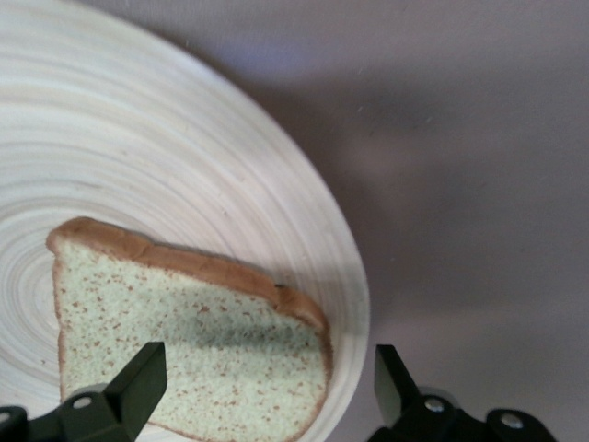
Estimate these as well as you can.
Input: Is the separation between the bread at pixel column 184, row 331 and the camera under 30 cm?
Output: Yep.
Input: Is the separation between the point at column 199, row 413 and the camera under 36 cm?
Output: Yep.
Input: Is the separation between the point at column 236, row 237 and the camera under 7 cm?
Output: Nope.
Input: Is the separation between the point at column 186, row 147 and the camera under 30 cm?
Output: Yep.
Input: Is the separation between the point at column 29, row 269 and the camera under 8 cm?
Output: Nope.
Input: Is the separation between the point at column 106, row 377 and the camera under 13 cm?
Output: Nope.
